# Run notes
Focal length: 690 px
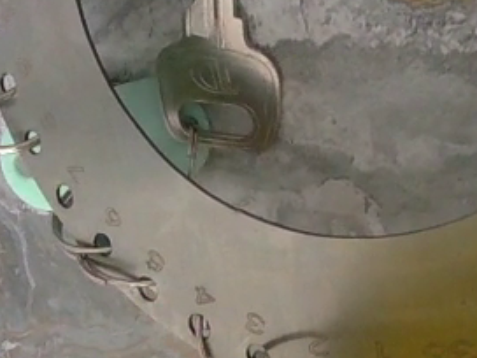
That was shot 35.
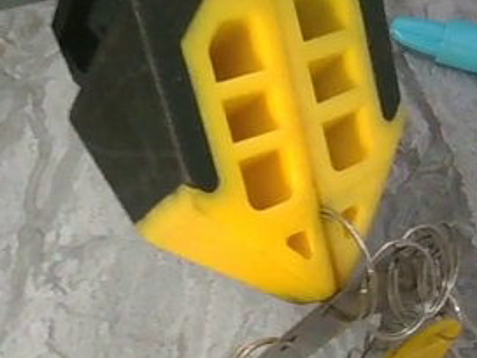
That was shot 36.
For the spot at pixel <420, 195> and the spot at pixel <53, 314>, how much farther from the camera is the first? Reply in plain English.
It's 3.0 inches deeper.
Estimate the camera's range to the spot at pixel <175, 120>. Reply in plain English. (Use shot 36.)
Its depth is about 4.4 inches.
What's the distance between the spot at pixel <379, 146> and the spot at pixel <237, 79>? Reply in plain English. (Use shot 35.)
About 1.1 inches apart.
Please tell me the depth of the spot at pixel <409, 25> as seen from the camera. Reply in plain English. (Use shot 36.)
Around 18.8 inches.
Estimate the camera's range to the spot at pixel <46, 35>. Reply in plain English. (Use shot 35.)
Estimated at 4.8 inches.
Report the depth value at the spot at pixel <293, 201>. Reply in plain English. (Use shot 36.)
Roughly 4.9 inches.
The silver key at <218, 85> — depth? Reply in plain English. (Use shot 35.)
I'd estimate 5.0 inches.
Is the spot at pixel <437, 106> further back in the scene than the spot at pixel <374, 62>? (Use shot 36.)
yep
